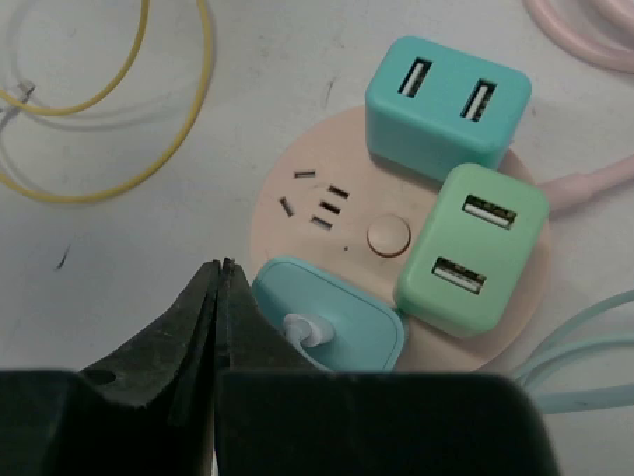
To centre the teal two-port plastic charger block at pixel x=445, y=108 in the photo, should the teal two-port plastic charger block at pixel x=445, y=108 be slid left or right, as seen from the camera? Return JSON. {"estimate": "left"}
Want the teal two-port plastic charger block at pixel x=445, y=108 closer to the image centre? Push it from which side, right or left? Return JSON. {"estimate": "right"}
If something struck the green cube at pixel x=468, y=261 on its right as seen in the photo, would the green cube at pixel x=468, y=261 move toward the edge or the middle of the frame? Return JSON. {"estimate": "the middle"}
